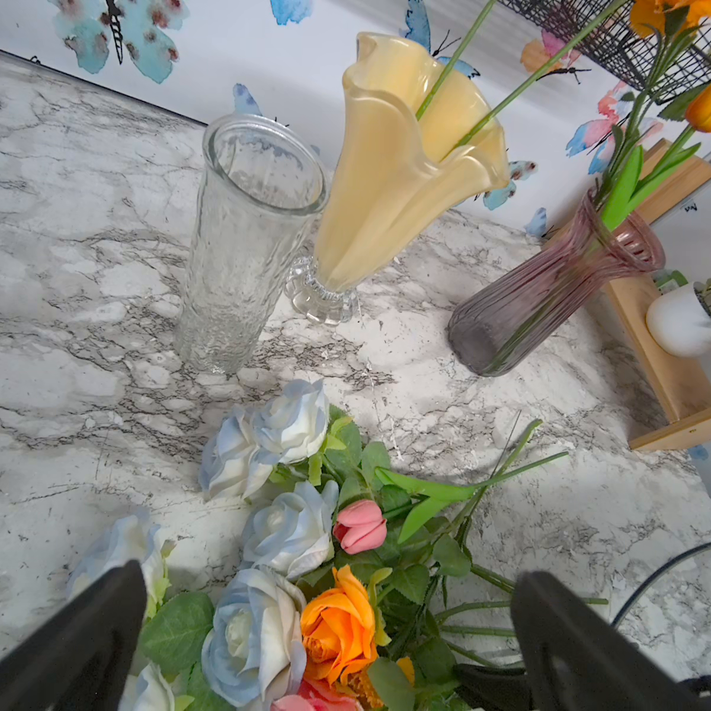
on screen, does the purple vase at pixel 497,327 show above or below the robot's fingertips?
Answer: above
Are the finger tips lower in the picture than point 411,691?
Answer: no
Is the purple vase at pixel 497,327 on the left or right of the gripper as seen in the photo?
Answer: right
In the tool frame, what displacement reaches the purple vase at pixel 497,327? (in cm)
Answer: right 19.3 / down 8.3 / forward 35.8
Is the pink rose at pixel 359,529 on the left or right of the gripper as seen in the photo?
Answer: right
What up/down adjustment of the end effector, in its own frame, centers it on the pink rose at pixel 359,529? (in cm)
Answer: down 14.4
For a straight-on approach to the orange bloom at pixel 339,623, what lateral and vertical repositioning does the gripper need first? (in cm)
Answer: right 0.8 / down 15.5
